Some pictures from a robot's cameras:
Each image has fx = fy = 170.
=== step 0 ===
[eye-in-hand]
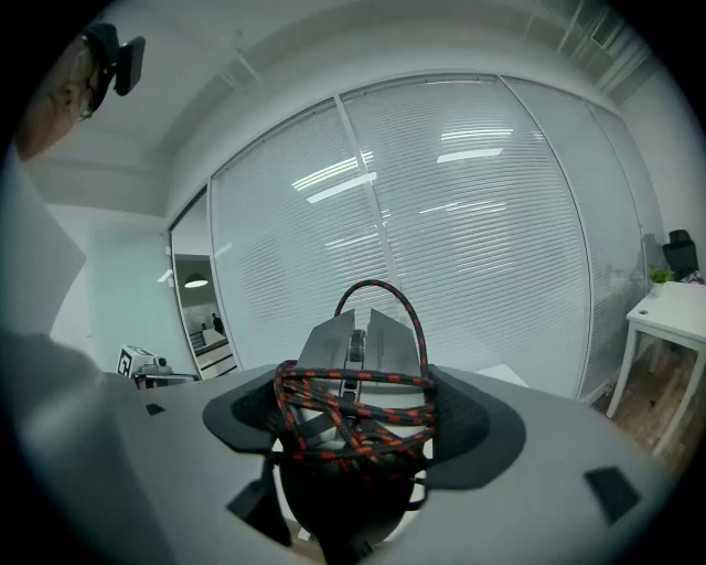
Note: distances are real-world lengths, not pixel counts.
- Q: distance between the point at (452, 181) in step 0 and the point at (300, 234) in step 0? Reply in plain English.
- The 3D distance between the point at (452, 181) in step 0 and the point at (300, 234) in step 0 comes to 77.7 cm.
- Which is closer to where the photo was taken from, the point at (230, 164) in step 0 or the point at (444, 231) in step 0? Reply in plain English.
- In the comparison between the point at (230, 164) in step 0 and the point at (444, 231) in step 0, the closer to the camera is the point at (444, 231) in step 0.
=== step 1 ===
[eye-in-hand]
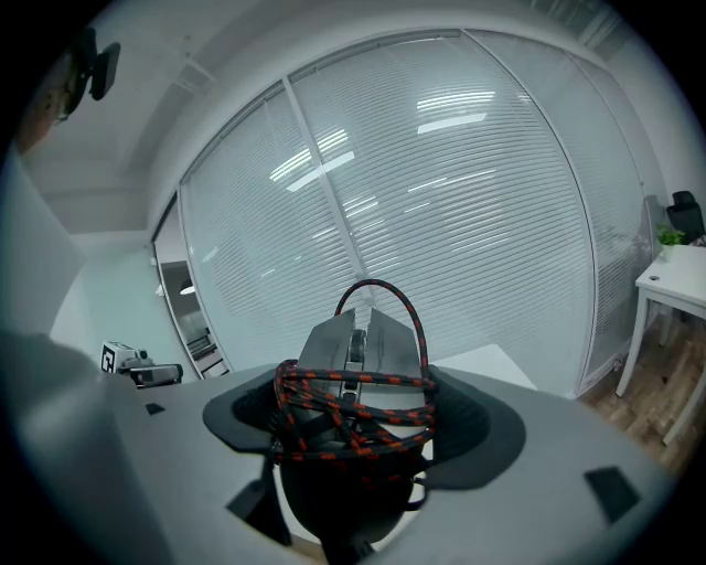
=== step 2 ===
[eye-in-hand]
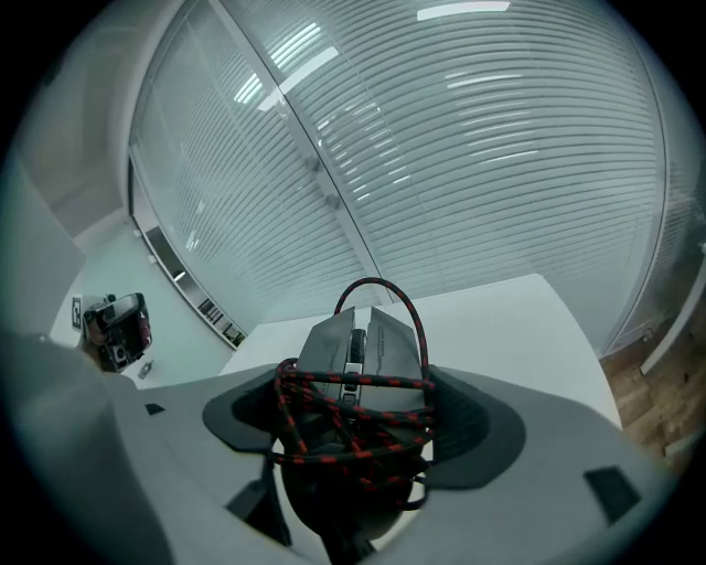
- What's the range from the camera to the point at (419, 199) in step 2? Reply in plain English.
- The range from the camera to the point at (419, 199) in step 2 is 33.2 cm.
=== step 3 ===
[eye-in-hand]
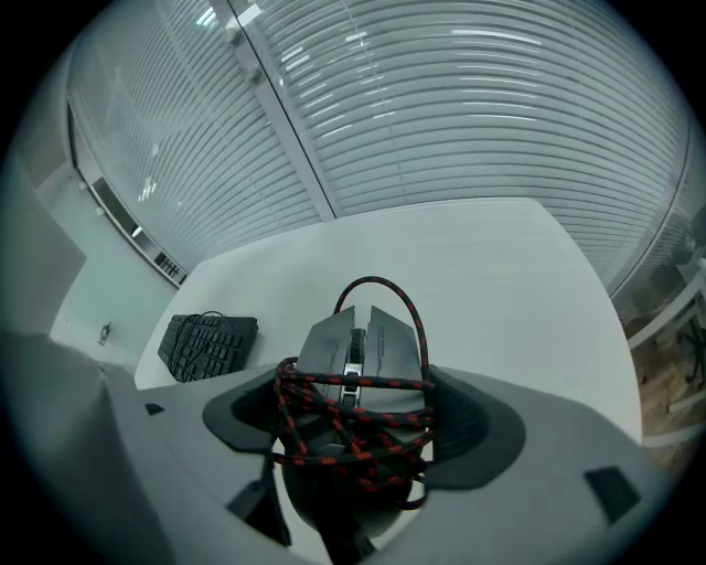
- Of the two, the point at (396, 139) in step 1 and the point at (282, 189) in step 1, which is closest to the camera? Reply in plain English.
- The point at (396, 139) in step 1 and the point at (282, 189) in step 1 differ in depth, and the closer of them is the point at (396, 139) in step 1.
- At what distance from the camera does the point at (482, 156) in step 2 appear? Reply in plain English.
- The estimated depth of the point at (482, 156) in step 2 from the camera is 23.6 cm.
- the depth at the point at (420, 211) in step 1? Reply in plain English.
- The camera sees the point at (420, 211) in step 1 at a depth of 56.2 cm.
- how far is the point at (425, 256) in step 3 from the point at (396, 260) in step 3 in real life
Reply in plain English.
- The actual distance between the point at (396, 260) in step 3 and the point at (425, 256) in step 3 is close to 3.9 cm.
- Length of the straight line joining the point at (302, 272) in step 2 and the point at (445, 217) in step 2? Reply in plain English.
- As the crow flies, the point at (302, 272) in step 2 to the point at (445, 217) in step 2 is 45.7 cm.
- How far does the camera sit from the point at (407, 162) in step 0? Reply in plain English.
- The range from the camera to the point at (407, 162) in step 0 is 66.5 cm.
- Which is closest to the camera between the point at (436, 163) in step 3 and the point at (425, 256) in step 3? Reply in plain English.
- Looking at the point at (436, 163) in step 3 and the point at (425, 256) in step 3, the camera sits closer to the point at (425, 256) in step 3.
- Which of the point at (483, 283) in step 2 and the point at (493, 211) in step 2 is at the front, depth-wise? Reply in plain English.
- Comparing the point at (483, 283) in step 2 with the point at (493, 211) in step 2, the nearer to the camera is the point at (493, 211) in step 2.
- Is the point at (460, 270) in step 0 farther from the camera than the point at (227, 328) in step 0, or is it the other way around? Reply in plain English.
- Of the point at (460, 270) in step 0 and the point at (227, 328) in step 0, the one with the larger depth is the point at (227, 328) in step 0.
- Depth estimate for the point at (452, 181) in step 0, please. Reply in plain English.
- From the lens, the point at (452, 181) in step 0 is about 61.8 cm away.
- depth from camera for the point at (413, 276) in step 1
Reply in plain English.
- The depth of the point at (413, 276) in step 1 is 61.2 cm.
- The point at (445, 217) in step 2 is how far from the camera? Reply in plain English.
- From the look of it, the point at (445, 217) in step 2 is 33.8 cm from the camera.
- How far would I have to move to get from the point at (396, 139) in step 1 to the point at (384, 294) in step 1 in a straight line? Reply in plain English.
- The point at (396, 139) in step 1 and the point at (384, 294) in step 1 sit about 62.1 cm from each other.
